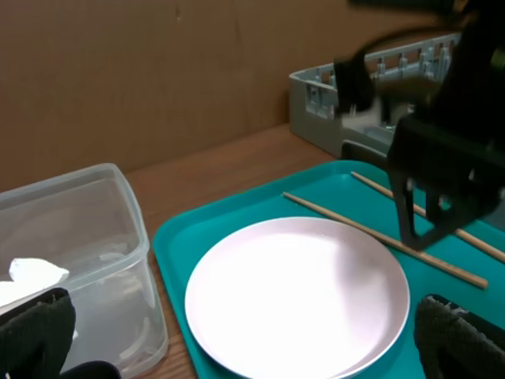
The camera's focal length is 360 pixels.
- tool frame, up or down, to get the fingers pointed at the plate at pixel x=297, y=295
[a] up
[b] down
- b
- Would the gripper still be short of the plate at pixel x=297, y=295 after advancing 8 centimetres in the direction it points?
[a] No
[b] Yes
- b
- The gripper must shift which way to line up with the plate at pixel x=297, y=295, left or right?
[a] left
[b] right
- b
